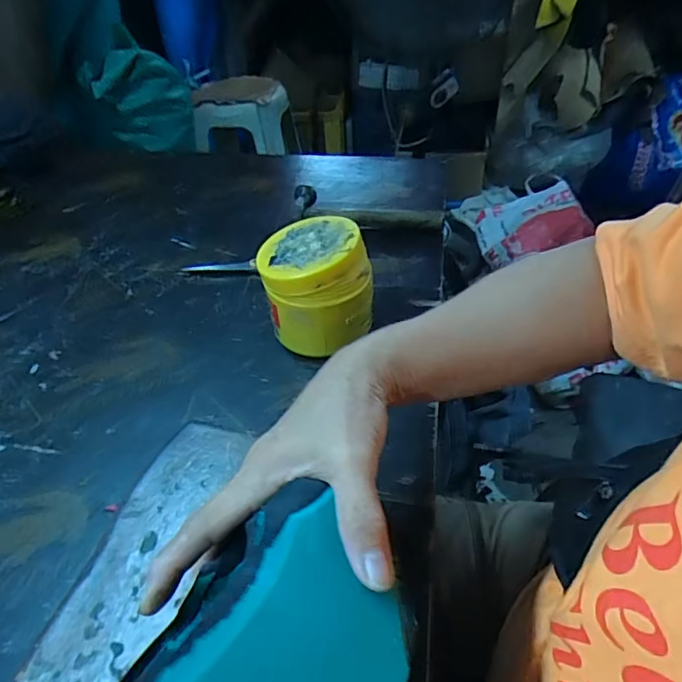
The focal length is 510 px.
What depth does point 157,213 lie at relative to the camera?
0.678 metres

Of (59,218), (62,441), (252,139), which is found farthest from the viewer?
(252,139)

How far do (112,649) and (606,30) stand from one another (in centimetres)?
186.3

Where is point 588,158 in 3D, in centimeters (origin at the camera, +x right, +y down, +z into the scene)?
(84.4, -62.2, 175.8)

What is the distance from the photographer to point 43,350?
507 millimetres

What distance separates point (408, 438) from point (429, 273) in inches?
8.62

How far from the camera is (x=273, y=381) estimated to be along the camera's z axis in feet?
1.505

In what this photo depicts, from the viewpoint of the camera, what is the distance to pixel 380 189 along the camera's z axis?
70.3 centimetres

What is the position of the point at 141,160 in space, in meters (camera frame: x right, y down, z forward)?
(-0.307, -0.277, 0.791)

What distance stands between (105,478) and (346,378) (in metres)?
0.238

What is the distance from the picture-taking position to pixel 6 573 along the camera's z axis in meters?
0.346

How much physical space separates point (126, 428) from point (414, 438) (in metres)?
0.239

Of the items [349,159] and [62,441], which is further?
[349,159]

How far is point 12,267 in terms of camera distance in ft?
1.996

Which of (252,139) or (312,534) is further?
(252,139)

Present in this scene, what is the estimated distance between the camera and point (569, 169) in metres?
1.789

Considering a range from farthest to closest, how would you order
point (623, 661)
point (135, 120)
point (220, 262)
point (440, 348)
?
point (135, 120), point (220, 262), point (440, 348), point (623, 661)

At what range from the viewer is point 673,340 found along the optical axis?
27.9cm

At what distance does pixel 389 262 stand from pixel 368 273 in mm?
138

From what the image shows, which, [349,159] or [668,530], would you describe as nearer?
[668,530]

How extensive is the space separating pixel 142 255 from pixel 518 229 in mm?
1239

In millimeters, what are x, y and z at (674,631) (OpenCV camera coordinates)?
(120, 104, 185)

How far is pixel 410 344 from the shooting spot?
301 millimetres
